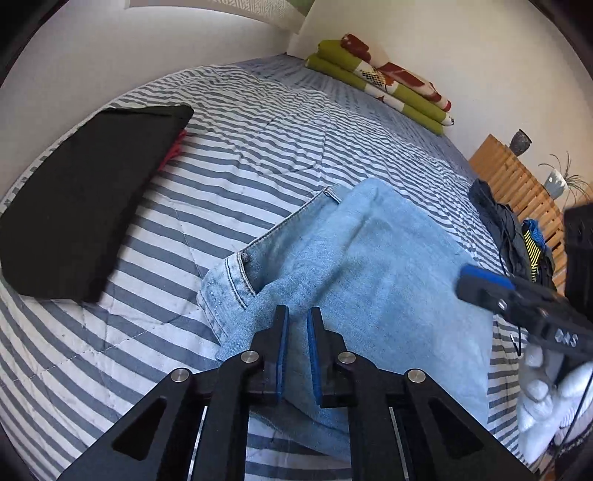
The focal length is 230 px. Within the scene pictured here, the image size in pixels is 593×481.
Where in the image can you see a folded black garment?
(85, 200)

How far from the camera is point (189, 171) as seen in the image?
23.6 cm

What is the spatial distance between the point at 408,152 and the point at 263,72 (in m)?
0.559

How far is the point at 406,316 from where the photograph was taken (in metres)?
0.176

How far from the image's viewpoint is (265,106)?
40.4 cm

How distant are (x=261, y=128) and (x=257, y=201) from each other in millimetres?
177

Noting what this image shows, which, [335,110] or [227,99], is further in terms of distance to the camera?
[335,110]

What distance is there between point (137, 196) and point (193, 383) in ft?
0.621

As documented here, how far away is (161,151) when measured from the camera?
0.688 feet

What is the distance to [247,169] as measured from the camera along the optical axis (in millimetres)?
267

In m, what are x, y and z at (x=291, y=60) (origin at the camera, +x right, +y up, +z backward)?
(-0.037, 1.096, -0.995)

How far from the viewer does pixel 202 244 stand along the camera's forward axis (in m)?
0.192

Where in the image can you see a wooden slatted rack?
(519, 178)

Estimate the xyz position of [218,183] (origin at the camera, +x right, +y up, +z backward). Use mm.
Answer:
(-90, 75, -239)

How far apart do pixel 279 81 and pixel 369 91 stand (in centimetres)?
65.7

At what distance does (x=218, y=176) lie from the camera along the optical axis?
0.803ft

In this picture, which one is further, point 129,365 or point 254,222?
point 254,222

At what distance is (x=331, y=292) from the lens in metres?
0.159

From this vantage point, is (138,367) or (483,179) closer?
(138,367)

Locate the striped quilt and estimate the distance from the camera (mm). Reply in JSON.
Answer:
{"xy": [259, 130], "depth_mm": 335}
